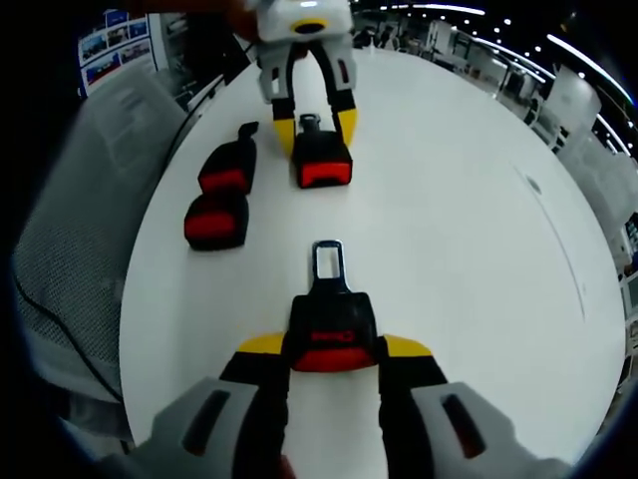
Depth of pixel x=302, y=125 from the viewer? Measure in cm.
I'd say 24.6 centimeters.
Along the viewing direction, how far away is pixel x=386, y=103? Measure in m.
It's about 0.319 meters away.
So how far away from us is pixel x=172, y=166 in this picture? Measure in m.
Roughly 0.221 meters from the viewpoint.
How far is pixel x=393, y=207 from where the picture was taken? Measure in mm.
Estimated at 186 millimeters.
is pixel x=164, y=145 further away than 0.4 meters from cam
nope
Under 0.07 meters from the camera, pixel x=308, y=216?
nope
